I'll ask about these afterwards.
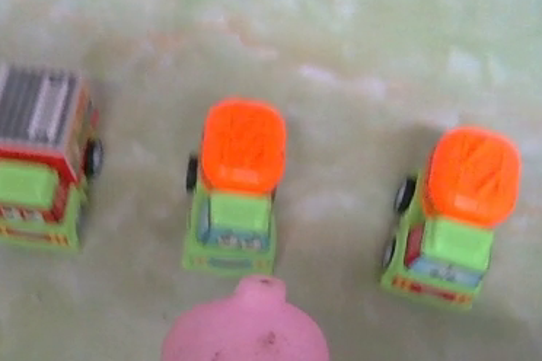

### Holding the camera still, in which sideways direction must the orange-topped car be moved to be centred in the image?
left

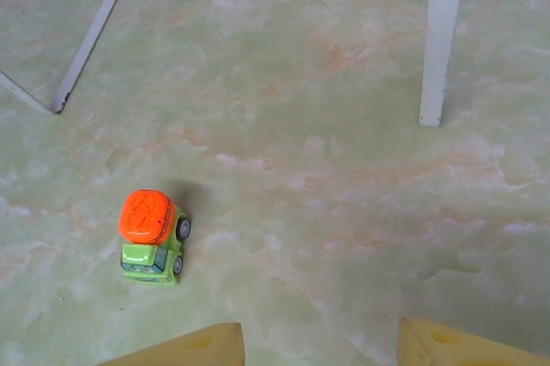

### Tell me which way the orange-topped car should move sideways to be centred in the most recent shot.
right

